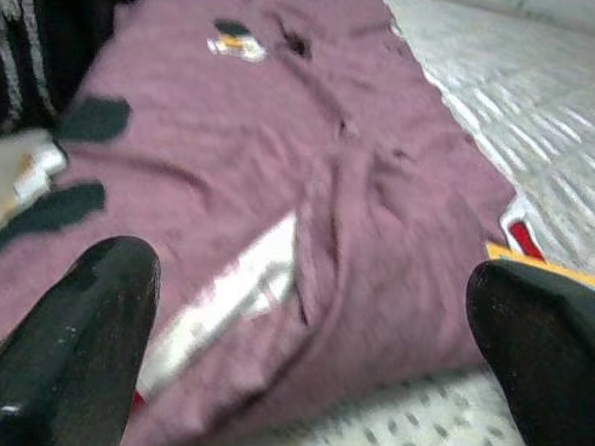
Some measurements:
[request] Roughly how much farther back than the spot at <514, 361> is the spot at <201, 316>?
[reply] 0.107 meters
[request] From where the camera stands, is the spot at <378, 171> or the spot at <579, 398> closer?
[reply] the spot at <579, 398>
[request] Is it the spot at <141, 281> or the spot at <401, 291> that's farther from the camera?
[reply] the spot at <401, 291>
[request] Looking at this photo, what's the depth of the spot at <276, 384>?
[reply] 0.186 meters
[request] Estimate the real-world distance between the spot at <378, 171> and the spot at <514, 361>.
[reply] 0.290 meters
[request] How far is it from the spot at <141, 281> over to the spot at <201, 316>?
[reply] 0.105 meters
